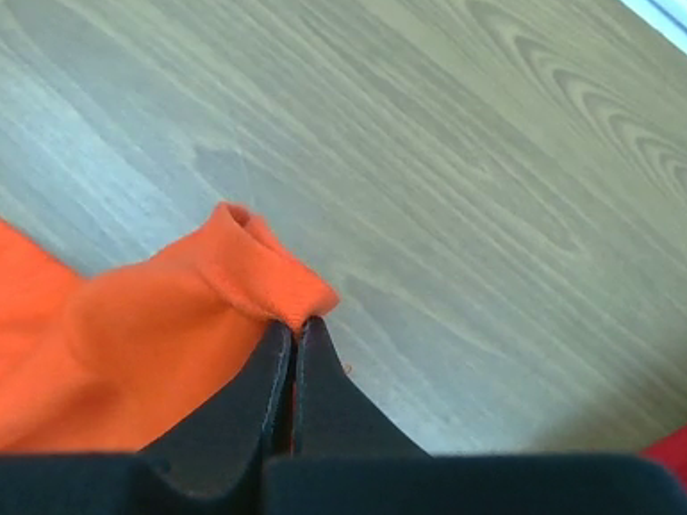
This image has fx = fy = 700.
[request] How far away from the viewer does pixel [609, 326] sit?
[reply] 0.383 metres
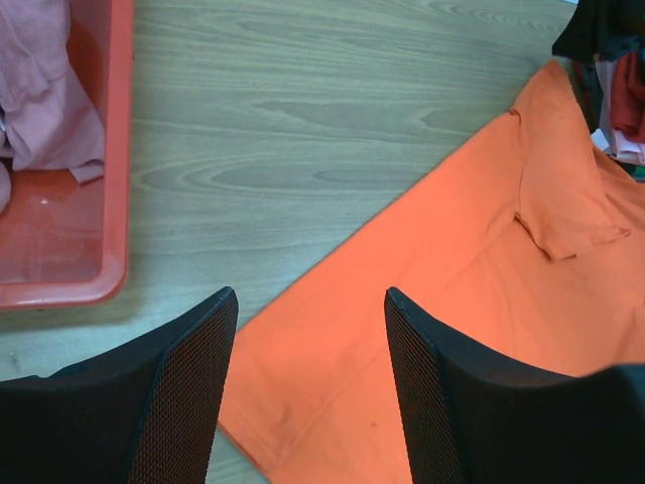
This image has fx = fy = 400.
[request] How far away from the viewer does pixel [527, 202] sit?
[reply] 0.462 metres
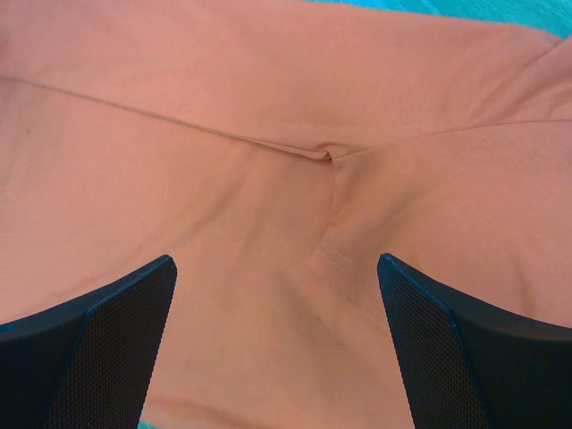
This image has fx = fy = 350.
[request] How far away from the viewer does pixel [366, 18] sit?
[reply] 0.225 metres
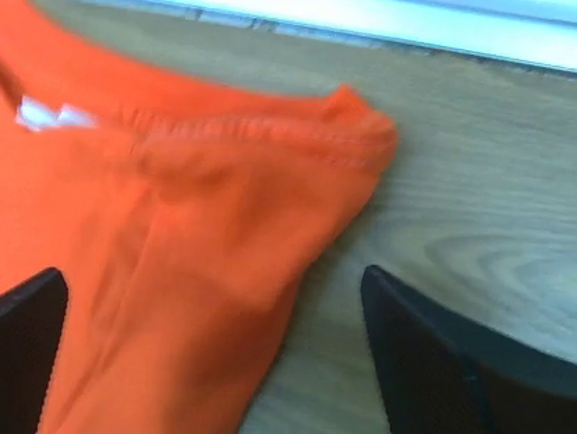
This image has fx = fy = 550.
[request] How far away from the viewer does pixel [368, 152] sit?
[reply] 0.172 metres
